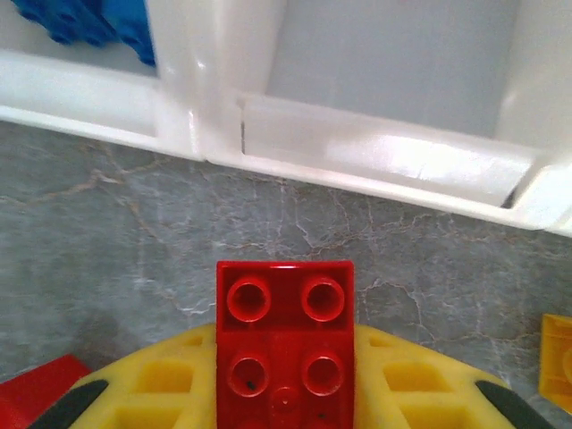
How far back from the lens is pixel (x=224, y=26)? Round it. Answer in a sentence. The camera is 9 cm from pixel (x=224, y=26).
How far back from the lens is pixel (x=137, y=328)? Round it. Answer in a sentence. The camera is 15 cm from pixel (x=137, y=328).
How far back from the lens is pixel (x=172, y=190)? Round it. Answer in a sentence. The camera is 16 cm from pixel (x=172, y=190).
How far back from the lens is pixel (x=83, y=229)? Round it. Answer in a sentence. The camera is 16 cm from pixel (x=83, y=229).
How far back from the lens is pixel (x=99, y=386)? Round it. Answer in a sentence. The camera is 6 cm from pixel (x=99, y=386).
